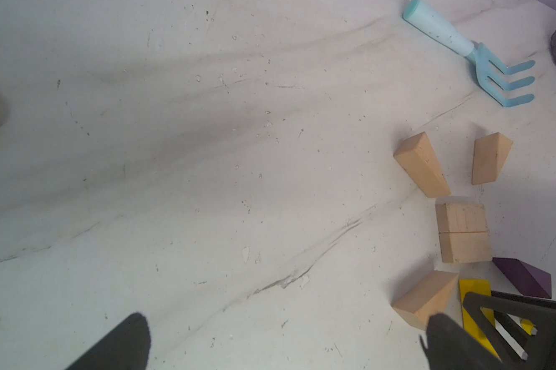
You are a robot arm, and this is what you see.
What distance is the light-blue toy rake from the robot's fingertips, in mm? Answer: 367
